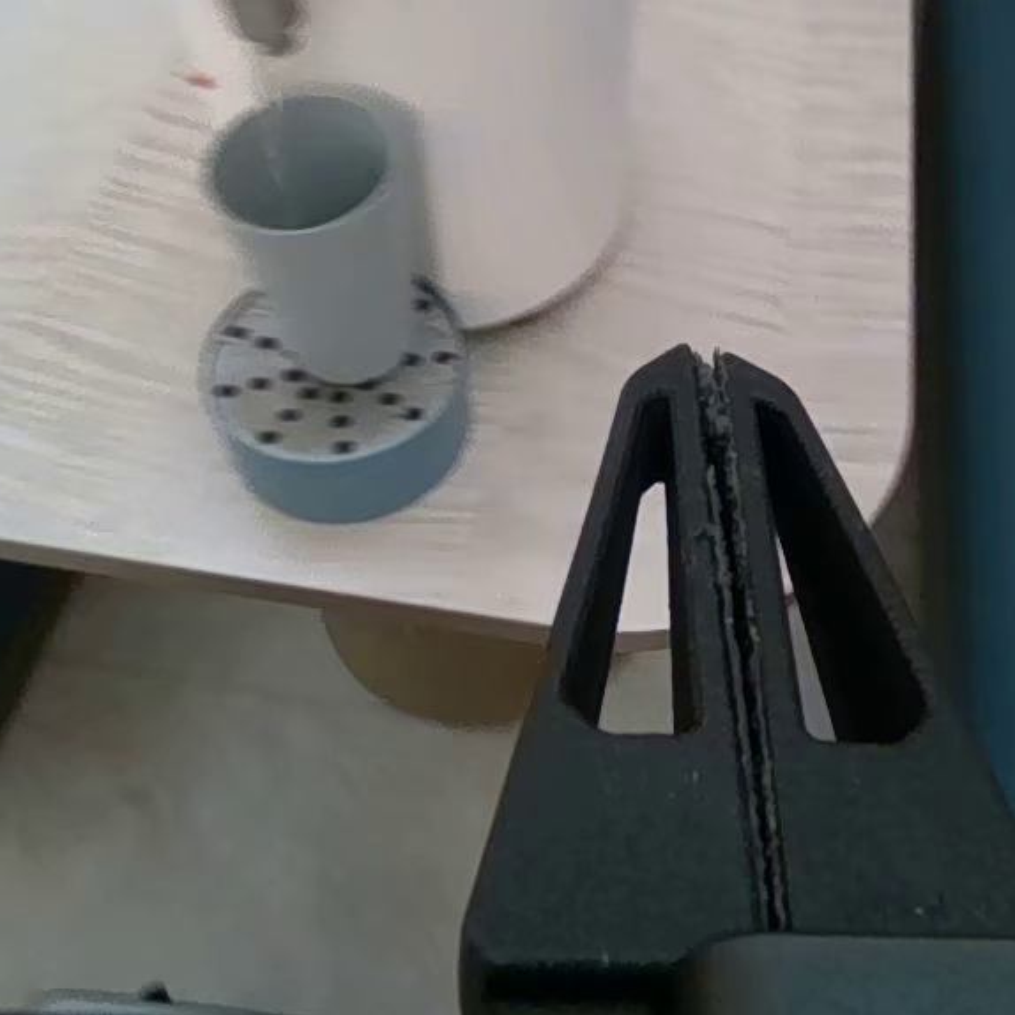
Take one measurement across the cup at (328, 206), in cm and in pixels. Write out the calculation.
Actual span ≈ 12.4 cm
Opposite edges: (286, 96), (392, 368)
Apparent span = √((392 - 286)² + (368 - 96)²) = 292 px
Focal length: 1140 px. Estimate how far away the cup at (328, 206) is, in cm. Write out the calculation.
Depth = focal length × actual span / apparent span = 1140 × 12.4 / 292 = 48.4 cm
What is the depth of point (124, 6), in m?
0.763
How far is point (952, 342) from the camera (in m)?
1.039
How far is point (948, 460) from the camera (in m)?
0.992
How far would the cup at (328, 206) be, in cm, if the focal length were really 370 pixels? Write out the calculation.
Depth = focal length × actual span / apparent span = 370 × 12.4 / 292 = 15.7 cm
